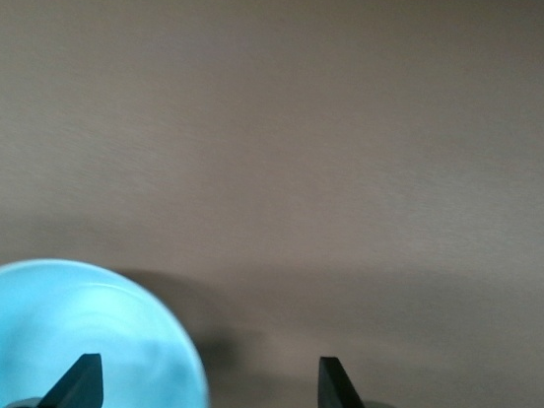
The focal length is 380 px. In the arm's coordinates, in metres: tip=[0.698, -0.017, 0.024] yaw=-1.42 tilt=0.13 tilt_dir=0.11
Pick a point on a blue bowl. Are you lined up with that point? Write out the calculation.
Blue bowl: at (5, 334)
Spot straight below the gripper: (216, 349)
Gap right in the picture ≈ -0.098 m
Gap up in the picture ≈ 0.011 m
Picture right, in the arm's axes = (cos(yaw), sin(yaw)) = (cos(-1.42), sin(-1.42)) = (0.150, -0.989)
Picture up, in the arm's axes = (-sin(yaw), cos(yaw)) = (0.989, 0.150)
Move = gap right × picture right + gap up × picture up = -0.098 × (0.150, -0.989) + 0.011 × (0.989, 0.150) = (-0.004, 0.099) m
Goal = tip + move = (0.698, -0.017) + (-0.004, 0.099) = (0.694, 0.082) m
Distance to move = √((-0.004)² + 0.099²) = 0.099 m
Lined up (within 0.02 m)? 0.099 ≥ 0.02, so no
